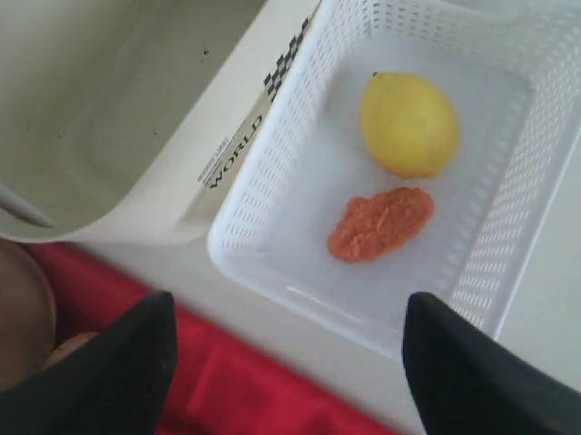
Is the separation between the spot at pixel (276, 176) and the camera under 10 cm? No.
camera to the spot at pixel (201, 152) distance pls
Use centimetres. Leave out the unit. 22.1
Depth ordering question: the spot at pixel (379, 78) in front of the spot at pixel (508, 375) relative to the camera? No.
